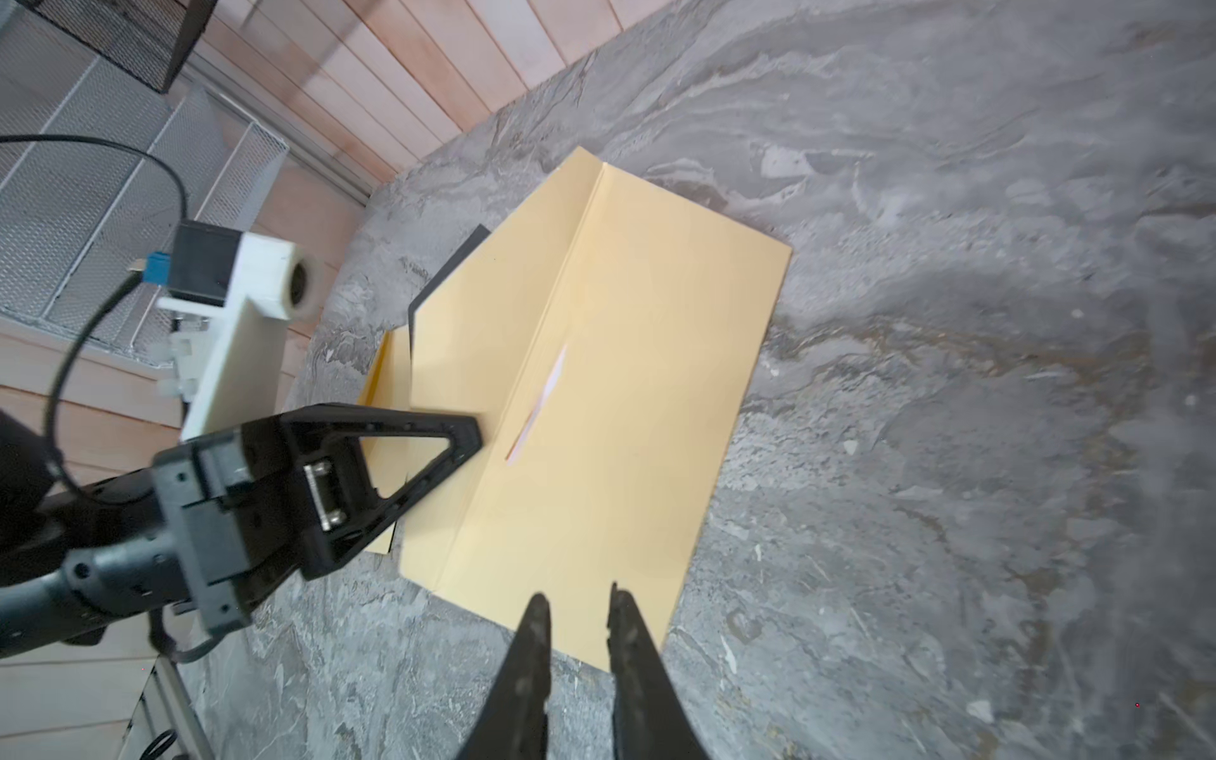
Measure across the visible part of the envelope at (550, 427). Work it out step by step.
Physical span ≈ 21.4 cm
Opposite edges: (472, 610), (654, 185)
Apparent span = √((654 − 472)² + (610 − 185)²) = 462 px
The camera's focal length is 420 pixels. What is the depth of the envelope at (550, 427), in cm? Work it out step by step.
Depth = focal length × physical span ÷ apparent span = 420 × 21.4 ÷ 462 = 19.5 cm
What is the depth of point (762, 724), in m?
0.170
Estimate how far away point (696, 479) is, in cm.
21.4
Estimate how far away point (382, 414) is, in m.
0.182
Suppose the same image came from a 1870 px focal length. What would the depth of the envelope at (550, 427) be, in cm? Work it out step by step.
Depth = focal length × physical span ÷ apparent span = 1870 × 21.4 ÷ 462 = 86.6 cm
